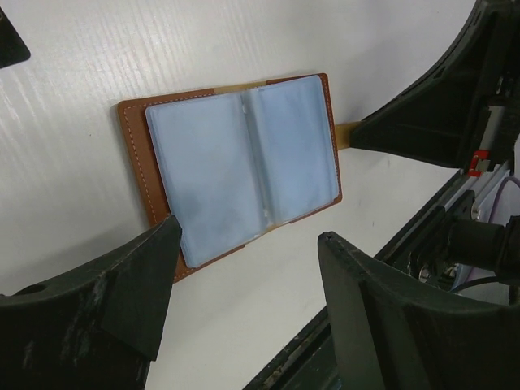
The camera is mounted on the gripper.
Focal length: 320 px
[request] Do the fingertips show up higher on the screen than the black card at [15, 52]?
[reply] no
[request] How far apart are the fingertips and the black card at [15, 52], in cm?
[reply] approx. 12.8 cm
